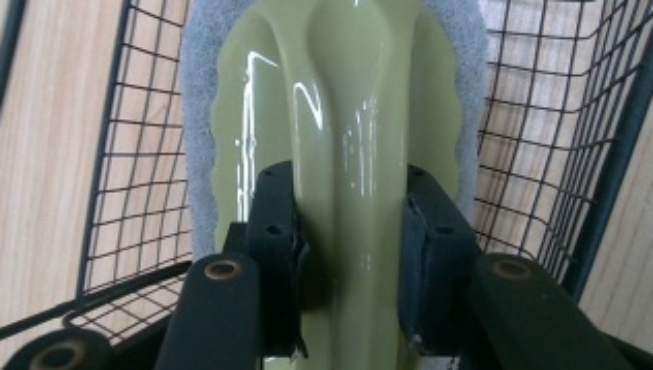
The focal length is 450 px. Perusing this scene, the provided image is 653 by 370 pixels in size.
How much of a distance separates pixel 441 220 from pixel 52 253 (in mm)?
282

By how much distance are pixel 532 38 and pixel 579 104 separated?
0.03 meters

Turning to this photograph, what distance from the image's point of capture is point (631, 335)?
0.549ft

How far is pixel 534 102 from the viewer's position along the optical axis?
6.77 inches

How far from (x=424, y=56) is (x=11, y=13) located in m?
0.30

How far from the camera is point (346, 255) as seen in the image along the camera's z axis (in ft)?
0.29

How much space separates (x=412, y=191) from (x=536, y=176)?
104 mm

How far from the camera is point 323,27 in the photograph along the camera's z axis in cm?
8.7

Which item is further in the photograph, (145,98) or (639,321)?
(145,98)

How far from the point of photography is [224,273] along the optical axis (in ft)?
0.23

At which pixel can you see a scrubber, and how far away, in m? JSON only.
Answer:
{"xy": [344, 81], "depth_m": 0.087}

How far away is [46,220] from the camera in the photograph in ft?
0.92

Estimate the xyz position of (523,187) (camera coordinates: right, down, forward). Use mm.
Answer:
(75, 1, 176)

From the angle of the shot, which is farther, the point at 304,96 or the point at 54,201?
the point at 54,201

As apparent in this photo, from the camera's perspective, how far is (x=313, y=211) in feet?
0.29

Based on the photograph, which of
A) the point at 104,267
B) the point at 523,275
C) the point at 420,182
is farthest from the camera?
the point at 104,267

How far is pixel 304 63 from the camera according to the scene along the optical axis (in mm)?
85

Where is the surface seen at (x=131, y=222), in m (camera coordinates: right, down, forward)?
(-0.112, 0.021, 0.249)
